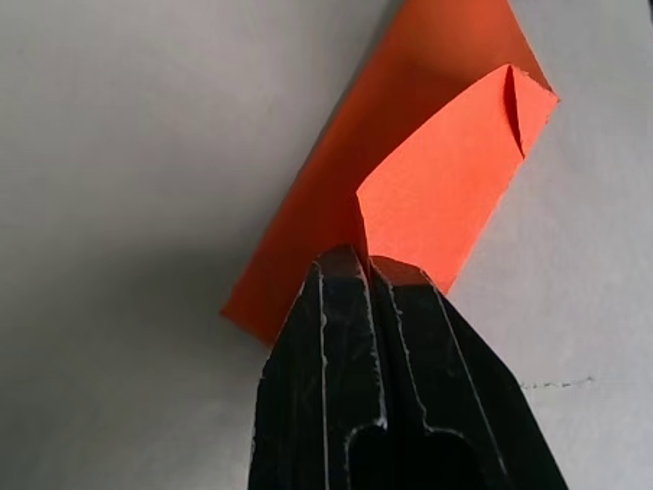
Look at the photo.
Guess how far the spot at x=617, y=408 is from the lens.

0.166 m

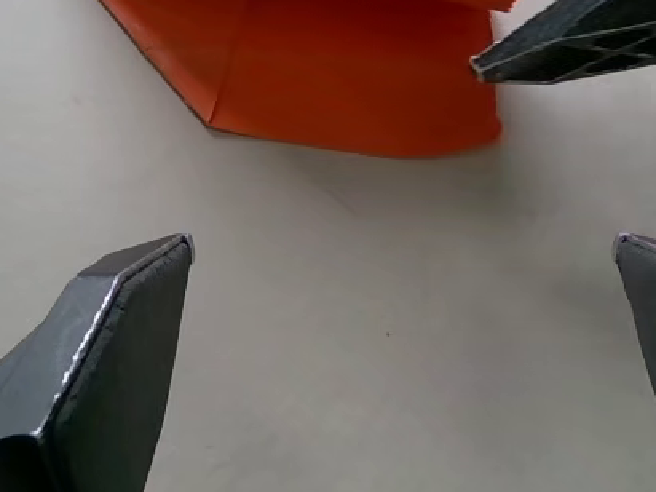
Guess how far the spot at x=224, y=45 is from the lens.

0.166 m

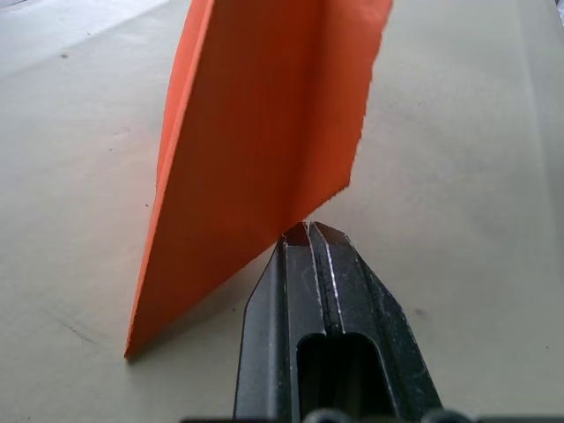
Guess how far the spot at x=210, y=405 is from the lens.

0.094 m

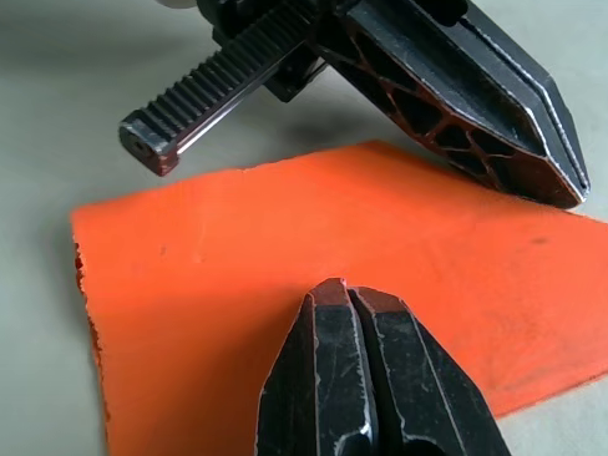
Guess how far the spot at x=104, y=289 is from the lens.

0.106 m

